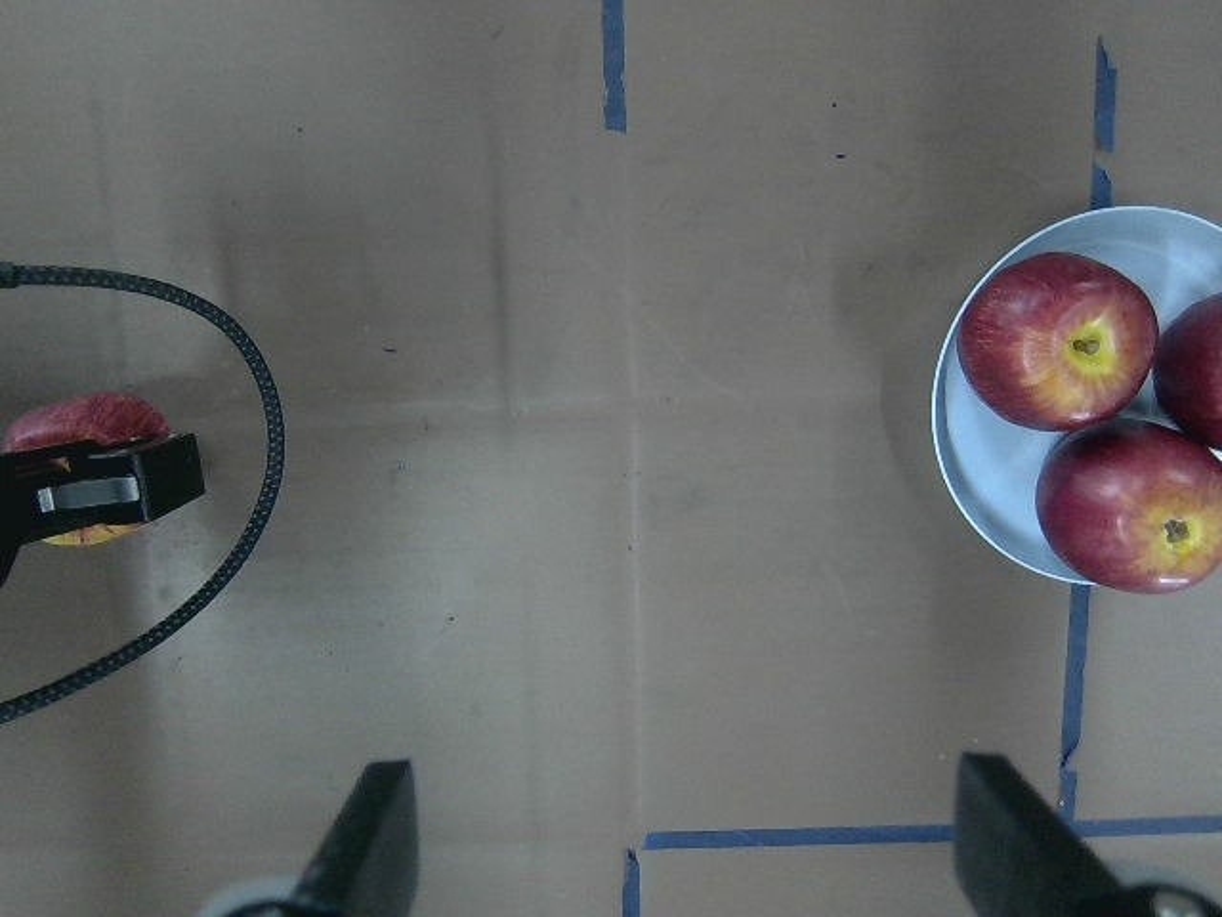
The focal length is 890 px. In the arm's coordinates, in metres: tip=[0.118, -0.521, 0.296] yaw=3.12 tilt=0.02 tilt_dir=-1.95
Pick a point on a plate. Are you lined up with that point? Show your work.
Plate: at (1169, 249)
Spot straight below the gripper: (639, 523)
Gap right in the image ≈ 0.256 m
Gap up in the image ≈ 0.131 m
Image right, in the arm's axes = (cos(yaw), sin(yaw)) = (cos(3.12), sin(3.12)) = (-1.000, 0.022)
Image up, in the arm's axes = (-sin(yaw), cos(yaw)) = (-0.022, -1.000)
Move = gap right × image right + gap up × image up = 0.256 × (-1.000, 0.022) + 0.131 × (-0.022, -1.000) = (-0.259, -0.125) m
Target = tip + move = (0.118, -0.521) + (-0.259, -0.125) = (-0.141, -0.646) m
Distance to move = √((-0.259)² + (-0.125)²) = 0.288 m
Lined up (within 0.02 m)? 0.288 ≥ 0.02, so no
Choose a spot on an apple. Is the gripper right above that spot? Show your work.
Apple: at (1058, 335)
Spot straight below the gripper: (639, 523)
Gap right in the image ≈ 0.176 m
Gap up in the image ≈ 0.089 m
Image right, in the arm's axes = (cos(yaw), sin(yaw)) = (cos(3.12), sin(3.12)) = (-1.000, 0.022)
Image up, in the arm's axes = (-sin(yaw), cos(yaw)) = (-0.022, -1.000)
Move = gap right × image right + gap up × image up = 0.176 × (-1.000, 0.022) + 0.089 × (-0.022, -1.000) = (-0.178, -0.085) m
Target = tip + move = (0.118, -0.521) + (-0.178, -0.085) = (-0.060, -0.606) m
Distance to move = √((-0.178)² + (-0.085)²) = 0.197 m
Lined up (within 0.02 m)? 0.197 ≥ 0.02, so no
